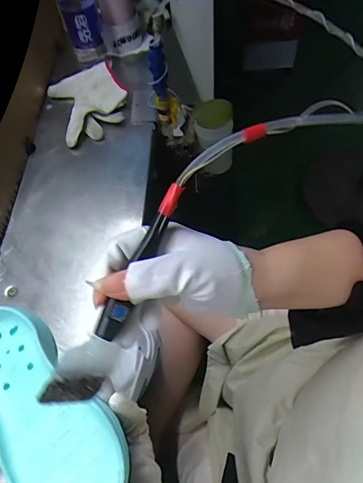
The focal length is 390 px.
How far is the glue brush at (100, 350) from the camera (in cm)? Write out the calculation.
Edge pixels: (183, 186), (45, 403)
Actual size parallel to the image plane ≈ 17.3 cm
Size in pixels = sqrt((183 - 45)^2 + (403 - 186)^2) = 257 px
Distance from the camera = focal length * actual size / size in pixels = 390 * 17.3 / 257 = 26.3 cm
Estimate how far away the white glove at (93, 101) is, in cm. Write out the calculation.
Edge pixels: (106, 60), (69, 148)
Actual size parallel to the image plane ≈ 17.2 cm
Size in pixels = sqrt((106 - 69)^2 + (148 - 60)^2) = 95 px
Distance from the camera = focal length * actual size / size in pixels = 390 * 17.2 / 95 = 70.6 cm
